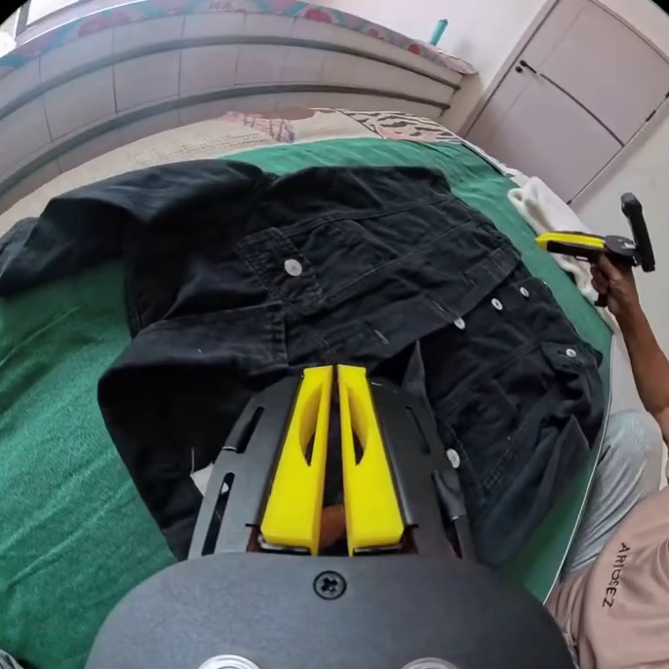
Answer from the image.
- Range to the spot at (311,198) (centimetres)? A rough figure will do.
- 35 cm
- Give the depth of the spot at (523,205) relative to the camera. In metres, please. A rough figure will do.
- 0.62 m
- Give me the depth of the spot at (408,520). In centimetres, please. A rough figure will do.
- 6 cm
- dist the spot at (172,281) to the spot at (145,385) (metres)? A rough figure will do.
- 0.10 m
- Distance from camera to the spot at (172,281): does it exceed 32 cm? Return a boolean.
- False
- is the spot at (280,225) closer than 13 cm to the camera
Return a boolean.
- False
